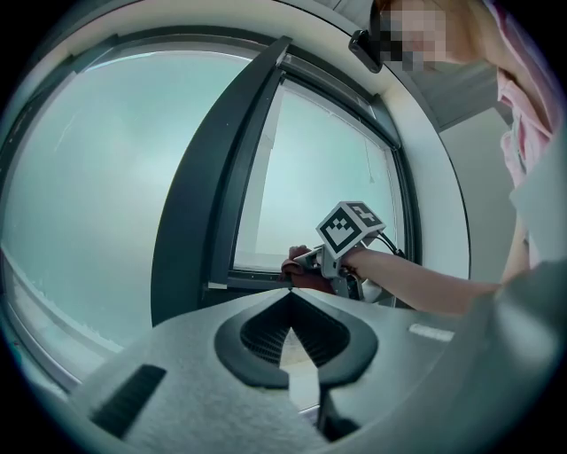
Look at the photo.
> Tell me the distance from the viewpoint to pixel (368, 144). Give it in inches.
25.0in or so.
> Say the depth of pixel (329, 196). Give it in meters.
It's 0.437m away.
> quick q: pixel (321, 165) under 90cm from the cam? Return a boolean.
true
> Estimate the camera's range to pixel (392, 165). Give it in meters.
About 0.659m from the camera.
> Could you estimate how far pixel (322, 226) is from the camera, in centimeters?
It's about 21.1cm away.
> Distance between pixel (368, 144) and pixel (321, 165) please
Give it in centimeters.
Looks like 47.4cm.
